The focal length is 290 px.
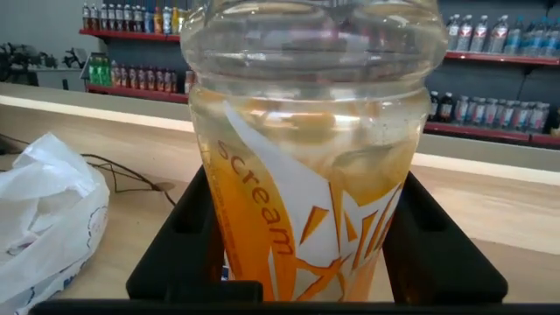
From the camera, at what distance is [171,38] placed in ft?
6.667

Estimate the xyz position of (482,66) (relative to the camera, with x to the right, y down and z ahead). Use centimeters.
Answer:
(126.5, -58.1, 177.7)

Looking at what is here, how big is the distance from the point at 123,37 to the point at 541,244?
2703mm

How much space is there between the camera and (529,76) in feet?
5.682

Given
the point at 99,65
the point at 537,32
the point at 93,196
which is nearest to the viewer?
the point at 93,196

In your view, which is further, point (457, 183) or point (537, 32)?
point (537, 32)

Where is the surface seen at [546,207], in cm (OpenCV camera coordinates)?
(43.8, 7.9, 47.0)

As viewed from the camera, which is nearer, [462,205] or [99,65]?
[462,205]

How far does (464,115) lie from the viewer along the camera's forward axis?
1.728 metres

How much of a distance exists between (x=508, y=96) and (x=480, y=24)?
52.9cm

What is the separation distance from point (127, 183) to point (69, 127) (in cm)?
20.6

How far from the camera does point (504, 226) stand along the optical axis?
0.504m

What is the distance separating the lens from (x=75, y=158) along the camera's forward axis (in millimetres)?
415

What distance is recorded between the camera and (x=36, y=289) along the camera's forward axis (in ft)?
1.002

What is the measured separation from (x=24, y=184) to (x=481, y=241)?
79.0cm

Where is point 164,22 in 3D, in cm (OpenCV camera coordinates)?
(-83.6, -98.7, 203.5)

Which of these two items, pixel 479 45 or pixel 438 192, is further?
pixel 479 45

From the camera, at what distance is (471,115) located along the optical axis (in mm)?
1715

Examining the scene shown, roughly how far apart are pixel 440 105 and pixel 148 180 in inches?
68.13

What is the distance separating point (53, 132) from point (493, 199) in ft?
3.117

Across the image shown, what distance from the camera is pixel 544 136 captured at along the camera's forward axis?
5.344 ft

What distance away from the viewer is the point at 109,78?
218.6cm

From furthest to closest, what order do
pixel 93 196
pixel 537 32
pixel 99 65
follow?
pixel 99 65 > pixel 537 32 > pixel 93 196
